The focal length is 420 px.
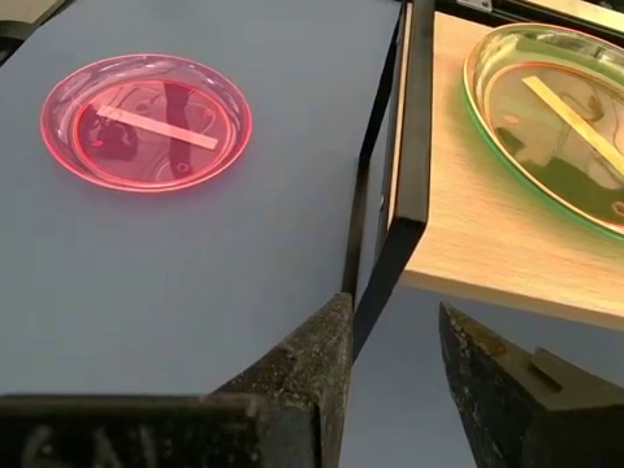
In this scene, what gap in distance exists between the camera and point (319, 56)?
45.4cm

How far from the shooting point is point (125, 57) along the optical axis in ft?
1.27

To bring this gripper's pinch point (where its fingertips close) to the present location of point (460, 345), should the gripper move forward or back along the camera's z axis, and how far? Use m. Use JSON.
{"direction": "back", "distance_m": 0.023}

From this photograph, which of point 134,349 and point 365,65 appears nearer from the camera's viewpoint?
point 134,349

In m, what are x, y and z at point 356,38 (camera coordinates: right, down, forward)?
(0.053, -0.226, 0.485)

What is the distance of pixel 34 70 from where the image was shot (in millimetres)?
378

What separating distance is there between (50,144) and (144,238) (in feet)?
0.34

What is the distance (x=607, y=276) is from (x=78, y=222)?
31.9 centimetres

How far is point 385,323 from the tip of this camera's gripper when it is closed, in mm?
197

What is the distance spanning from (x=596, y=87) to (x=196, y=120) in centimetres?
30.2

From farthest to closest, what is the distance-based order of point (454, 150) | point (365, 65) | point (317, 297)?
point (365, 65)
point (317, 297)
point (454, 150)

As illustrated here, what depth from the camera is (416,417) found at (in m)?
0.26

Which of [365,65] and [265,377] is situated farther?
[365,65]

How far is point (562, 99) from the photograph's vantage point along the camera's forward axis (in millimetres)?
228

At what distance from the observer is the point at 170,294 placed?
28.7 centimetres

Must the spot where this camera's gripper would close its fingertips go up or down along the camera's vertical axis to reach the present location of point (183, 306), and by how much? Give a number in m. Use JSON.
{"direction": "down", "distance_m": 0.028}

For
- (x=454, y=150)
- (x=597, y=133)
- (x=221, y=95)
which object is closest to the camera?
(x=454, y=150)

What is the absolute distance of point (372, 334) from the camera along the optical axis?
290mm

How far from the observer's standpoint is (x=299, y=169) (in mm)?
363

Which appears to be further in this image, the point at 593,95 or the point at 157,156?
the point at 157,156

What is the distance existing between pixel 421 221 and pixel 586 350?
0.883 feet

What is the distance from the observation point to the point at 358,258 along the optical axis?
32.2cm

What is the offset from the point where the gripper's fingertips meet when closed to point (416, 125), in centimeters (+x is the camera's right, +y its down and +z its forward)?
(1.7, -5.8, 3.9)

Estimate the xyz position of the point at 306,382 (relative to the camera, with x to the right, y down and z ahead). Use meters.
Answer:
(-0.001, 0.022, 0.063)

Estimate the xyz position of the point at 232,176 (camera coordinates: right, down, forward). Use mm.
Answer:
(-64, -47, 348)

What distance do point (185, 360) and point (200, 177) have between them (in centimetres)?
14.2

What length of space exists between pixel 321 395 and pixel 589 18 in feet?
2.48
